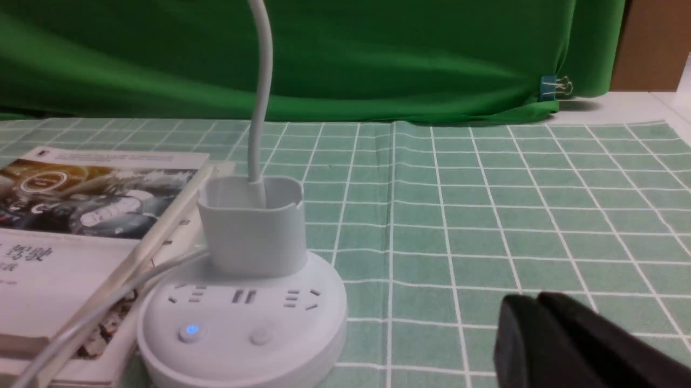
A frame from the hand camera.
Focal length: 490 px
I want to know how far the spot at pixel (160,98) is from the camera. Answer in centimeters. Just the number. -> 64.9
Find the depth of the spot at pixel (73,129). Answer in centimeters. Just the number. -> 62.4
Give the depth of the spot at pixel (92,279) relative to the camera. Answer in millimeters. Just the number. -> 332
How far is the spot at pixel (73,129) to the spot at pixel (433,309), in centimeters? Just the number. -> 52.2
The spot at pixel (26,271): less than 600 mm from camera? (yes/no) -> yes
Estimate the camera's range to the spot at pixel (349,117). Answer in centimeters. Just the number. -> 64.9
